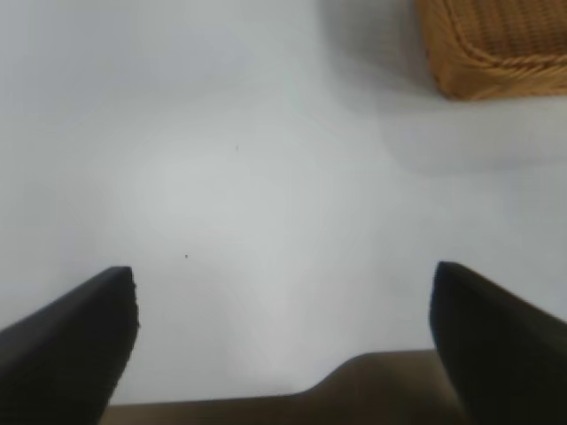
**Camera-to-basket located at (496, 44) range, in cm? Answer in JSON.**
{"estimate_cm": 40.7}

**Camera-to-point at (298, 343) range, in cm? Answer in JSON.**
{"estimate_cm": 32.5}

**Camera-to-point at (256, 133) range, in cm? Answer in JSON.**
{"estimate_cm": 37.8}

